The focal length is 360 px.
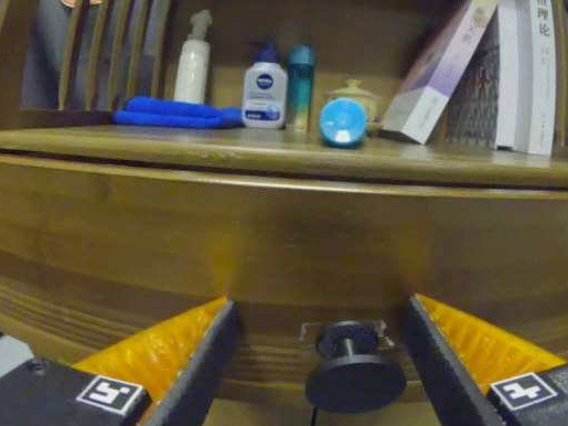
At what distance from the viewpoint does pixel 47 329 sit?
18.4 cm

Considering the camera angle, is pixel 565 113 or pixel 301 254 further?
pixel 565 113

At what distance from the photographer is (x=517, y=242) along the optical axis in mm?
142

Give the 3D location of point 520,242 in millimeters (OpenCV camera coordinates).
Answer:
(111, 20, 142)

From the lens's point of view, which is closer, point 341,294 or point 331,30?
point 341,294

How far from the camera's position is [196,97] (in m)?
0.467

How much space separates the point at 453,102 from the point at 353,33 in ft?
0.635

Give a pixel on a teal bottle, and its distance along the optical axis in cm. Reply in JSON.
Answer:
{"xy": [300, 85], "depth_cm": 46.5}

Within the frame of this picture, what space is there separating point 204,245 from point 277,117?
1.152ft

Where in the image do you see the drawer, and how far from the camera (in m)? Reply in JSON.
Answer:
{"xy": [311, 247], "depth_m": 0.149}

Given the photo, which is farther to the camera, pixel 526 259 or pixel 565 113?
pixel 565 113

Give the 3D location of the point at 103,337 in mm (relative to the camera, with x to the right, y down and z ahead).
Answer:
(-108, 88, 179)

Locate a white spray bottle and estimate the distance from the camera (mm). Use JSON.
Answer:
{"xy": [193, 60], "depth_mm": 450}

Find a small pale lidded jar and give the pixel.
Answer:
(356, 94)

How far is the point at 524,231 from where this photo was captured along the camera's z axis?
140 millimetres

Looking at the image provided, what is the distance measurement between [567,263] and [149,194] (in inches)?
8.42

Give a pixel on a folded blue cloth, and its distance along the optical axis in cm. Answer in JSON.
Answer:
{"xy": [177, 113], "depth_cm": 37.0}

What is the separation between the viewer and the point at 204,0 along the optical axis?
1.498 ft

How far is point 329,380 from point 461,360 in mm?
47

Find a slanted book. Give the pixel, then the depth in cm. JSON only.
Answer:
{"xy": [439, 64], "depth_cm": 30.5}

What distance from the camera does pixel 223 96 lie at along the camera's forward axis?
505mm

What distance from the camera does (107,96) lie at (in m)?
0.374

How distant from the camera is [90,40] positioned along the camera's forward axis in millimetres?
311
